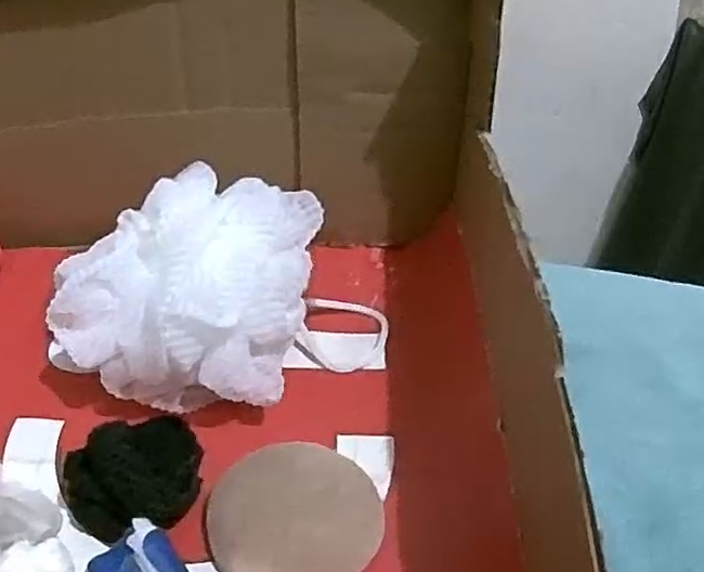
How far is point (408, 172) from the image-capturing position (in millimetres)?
293

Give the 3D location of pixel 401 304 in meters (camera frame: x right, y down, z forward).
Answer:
(0.021, 0.008, 0.280)

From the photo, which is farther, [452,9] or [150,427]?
[452,9]

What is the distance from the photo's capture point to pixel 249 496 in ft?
0.622

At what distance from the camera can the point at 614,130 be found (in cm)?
111.0

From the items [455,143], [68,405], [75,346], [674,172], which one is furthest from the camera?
[674,172]

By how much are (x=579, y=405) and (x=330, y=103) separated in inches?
6.18

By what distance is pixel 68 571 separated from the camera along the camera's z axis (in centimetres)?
16.2

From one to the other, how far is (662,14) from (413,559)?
3.595 ft

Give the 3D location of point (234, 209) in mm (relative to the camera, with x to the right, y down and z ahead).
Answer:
(-38, -26, 218)

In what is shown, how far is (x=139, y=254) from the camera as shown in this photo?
0.212 m

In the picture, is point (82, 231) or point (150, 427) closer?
point (150, 427)

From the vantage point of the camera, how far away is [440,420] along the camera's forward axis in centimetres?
21.6

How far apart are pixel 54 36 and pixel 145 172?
0.078m

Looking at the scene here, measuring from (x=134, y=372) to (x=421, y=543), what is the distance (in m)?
0.104

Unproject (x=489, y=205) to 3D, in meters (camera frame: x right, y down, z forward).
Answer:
(0.047, -0.030, 0.228)

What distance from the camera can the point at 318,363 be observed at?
0.252m

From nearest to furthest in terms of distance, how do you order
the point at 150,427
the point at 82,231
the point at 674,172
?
the point at 150,427
the point at 82,231
the point at 674,172

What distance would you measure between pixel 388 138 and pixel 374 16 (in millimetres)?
55

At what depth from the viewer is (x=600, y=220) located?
3.998ft

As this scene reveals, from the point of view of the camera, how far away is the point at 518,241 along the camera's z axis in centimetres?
18.7

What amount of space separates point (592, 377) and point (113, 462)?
190 millimetres

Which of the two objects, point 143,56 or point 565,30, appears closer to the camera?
point 143,56
